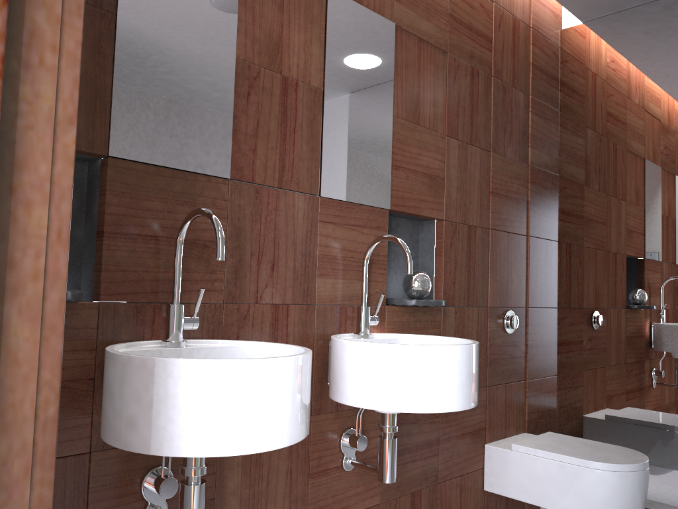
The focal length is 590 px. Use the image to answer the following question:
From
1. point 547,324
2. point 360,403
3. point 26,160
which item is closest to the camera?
point 26,160

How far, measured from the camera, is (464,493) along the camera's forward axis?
223cm

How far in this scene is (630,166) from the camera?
8.56 ft

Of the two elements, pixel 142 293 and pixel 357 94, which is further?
pixel 357 94

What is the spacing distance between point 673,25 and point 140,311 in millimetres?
2495

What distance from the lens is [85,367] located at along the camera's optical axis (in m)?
1.24

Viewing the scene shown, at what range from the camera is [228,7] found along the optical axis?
1.51m

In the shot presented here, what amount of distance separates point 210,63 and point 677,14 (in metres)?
2.13

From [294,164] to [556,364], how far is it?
178cm

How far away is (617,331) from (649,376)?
223mm

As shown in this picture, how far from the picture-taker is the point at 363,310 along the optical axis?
176cm

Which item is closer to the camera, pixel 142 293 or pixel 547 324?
pixel 142 293

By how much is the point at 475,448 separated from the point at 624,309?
937mm

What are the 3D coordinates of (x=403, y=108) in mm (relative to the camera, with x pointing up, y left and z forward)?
(503, -222, 2023)

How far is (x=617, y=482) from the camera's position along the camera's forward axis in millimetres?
2008

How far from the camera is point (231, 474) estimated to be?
1.49 m

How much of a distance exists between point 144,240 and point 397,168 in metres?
0.95

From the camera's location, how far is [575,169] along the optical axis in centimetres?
278

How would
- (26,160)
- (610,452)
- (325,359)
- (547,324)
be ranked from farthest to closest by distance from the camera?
(547,324), (610,452), (325,359), (26,160)

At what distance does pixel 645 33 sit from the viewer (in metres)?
2.60

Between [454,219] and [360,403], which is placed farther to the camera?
[454,219]

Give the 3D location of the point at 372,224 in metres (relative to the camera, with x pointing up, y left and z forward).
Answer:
(0.10, -0.11, 1.89)

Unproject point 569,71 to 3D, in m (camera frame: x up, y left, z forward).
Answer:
(0.88, -1.12, 2.84)
